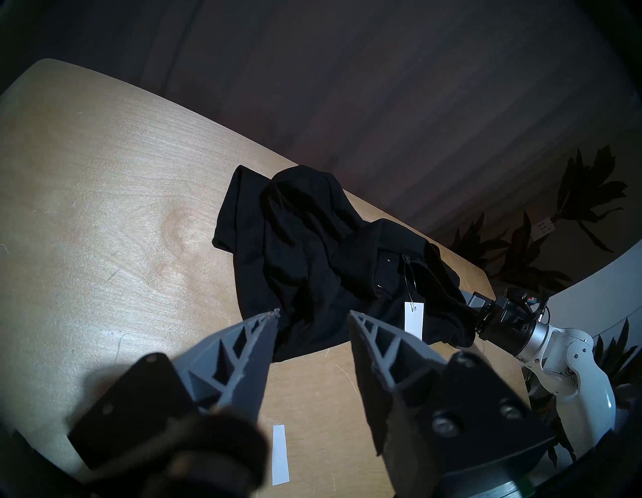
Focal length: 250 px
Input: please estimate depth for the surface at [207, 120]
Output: Approximately 30.6 centimeters
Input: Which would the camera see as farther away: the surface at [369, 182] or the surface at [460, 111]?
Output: The surface at [369, 182]
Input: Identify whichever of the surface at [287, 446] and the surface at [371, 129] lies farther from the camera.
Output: The surface at [371, 129]
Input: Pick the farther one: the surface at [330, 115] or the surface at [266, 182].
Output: The surface at [330, 115]
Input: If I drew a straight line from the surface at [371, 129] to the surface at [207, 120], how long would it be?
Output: Approximately 77.1 centimeters
